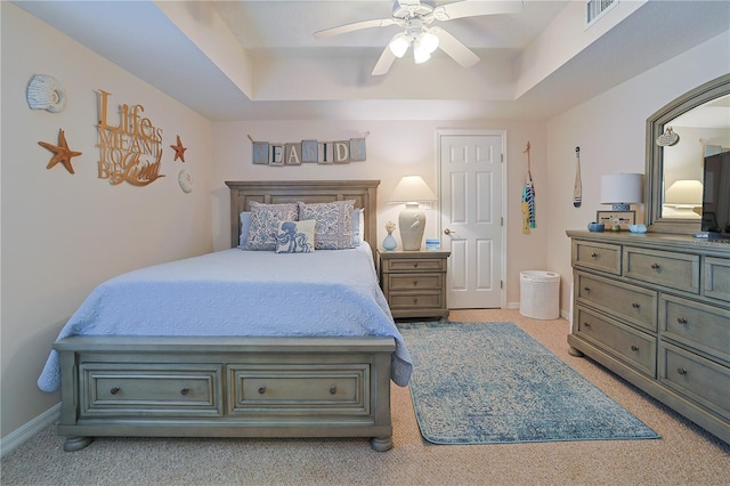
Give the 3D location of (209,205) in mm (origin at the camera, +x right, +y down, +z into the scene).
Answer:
(-1775, -423, 3990)

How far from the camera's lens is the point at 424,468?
1543 millimetres

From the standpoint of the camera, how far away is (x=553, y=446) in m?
1.67

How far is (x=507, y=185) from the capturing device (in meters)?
4.08

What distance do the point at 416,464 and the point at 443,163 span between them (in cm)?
321

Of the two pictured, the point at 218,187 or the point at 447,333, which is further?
the point at 218,187

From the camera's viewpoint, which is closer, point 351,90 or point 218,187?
point 351,90

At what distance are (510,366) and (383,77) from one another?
2703 millimetres

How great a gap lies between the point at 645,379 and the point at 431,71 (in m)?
2.88

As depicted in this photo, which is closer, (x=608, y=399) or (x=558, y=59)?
(x=608, y=399)

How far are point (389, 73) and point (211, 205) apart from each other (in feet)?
7.95

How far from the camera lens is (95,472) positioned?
4.99ft

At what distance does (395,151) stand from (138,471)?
3504 millimetres

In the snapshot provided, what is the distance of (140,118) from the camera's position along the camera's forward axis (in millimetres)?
2721

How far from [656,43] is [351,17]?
200 centimetres

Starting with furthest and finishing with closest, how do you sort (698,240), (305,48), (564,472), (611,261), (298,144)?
(298,144), (305,48), (611,261), (698,240), (564,472)

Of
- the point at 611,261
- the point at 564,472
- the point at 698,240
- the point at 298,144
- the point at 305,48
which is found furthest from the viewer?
the point at 298,144

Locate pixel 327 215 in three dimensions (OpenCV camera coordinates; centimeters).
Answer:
(-37, -28, 345)

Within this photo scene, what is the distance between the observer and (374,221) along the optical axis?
395cm

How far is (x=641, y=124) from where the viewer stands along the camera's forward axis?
2713mm

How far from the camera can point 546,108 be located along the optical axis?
3.62 meters

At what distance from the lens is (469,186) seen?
4086mm

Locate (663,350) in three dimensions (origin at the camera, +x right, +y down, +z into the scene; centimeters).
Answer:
(165, 60, 194)
